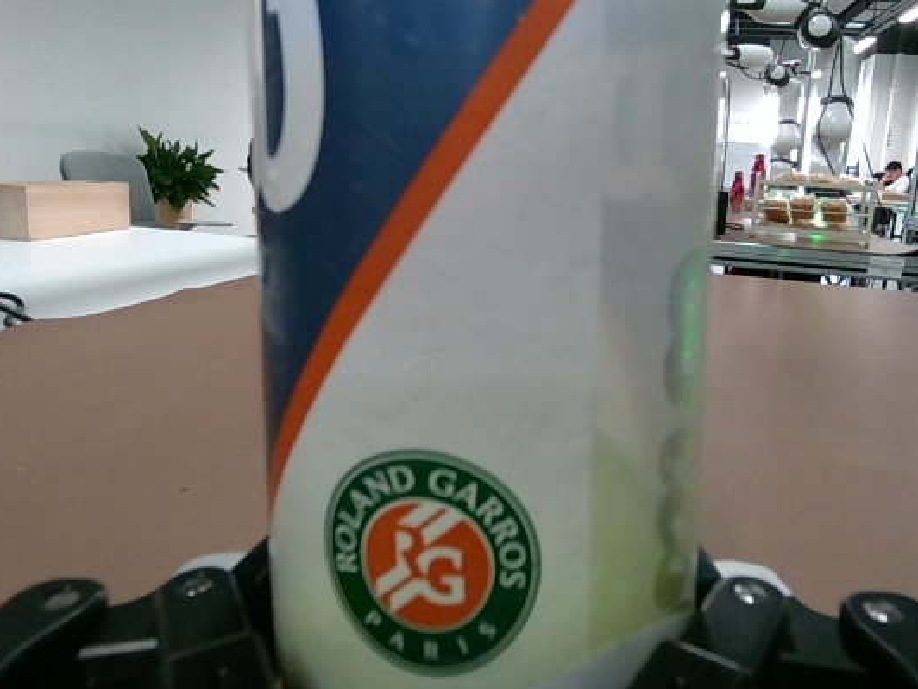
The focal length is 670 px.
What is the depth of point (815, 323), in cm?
80.2
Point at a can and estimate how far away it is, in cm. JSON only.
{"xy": [487, 61], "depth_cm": 7.8}
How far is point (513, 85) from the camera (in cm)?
7.9
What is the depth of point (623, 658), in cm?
9.6
